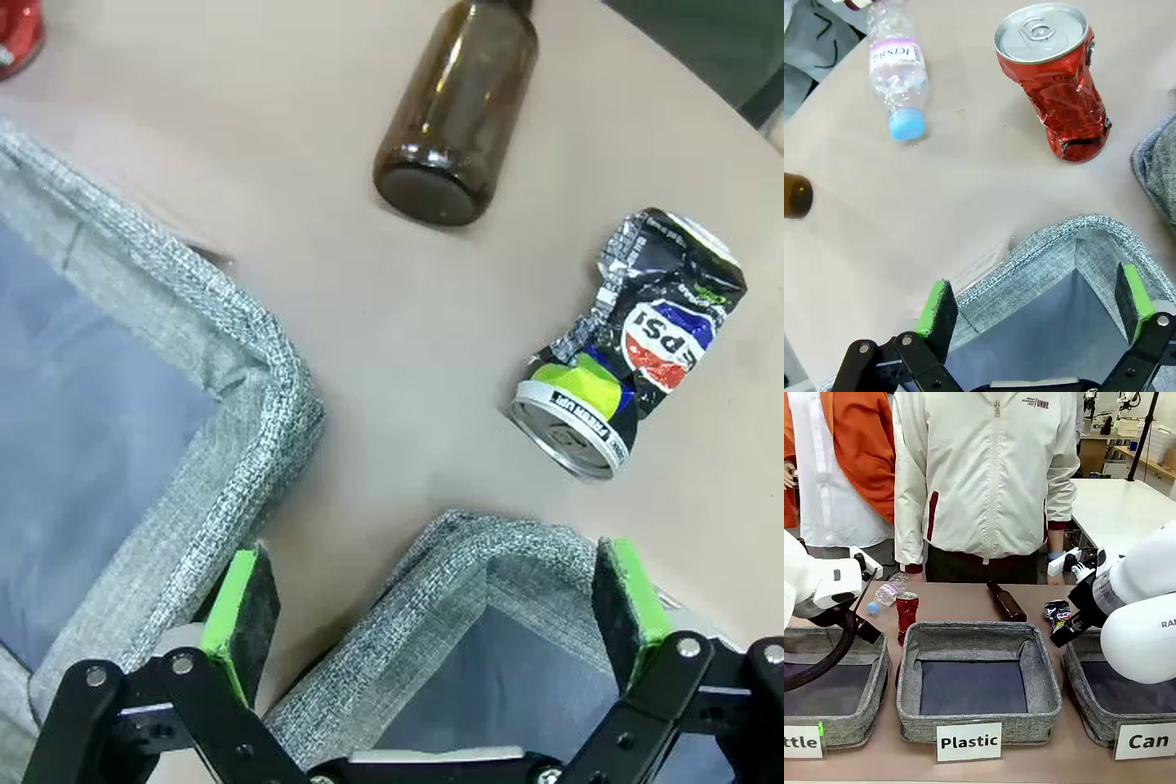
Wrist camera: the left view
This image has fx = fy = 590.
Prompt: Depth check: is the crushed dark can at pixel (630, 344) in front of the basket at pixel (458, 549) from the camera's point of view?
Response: no

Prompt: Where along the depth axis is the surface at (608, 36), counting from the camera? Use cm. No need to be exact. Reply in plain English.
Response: The range from the camera to the surface at (608, 36) is 32 centimetres.

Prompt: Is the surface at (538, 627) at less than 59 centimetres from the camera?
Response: yes

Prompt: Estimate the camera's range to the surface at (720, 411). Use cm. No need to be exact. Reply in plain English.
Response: The distance between the lens and the surface at (720, 411) is 28 centimetres.

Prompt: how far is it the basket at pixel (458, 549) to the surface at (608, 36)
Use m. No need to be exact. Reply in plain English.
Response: The surface at (608, 36) lies at a distance from the basket at pixel (458, 549) of about 0.33 metres.

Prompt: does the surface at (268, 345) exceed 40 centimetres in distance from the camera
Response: no

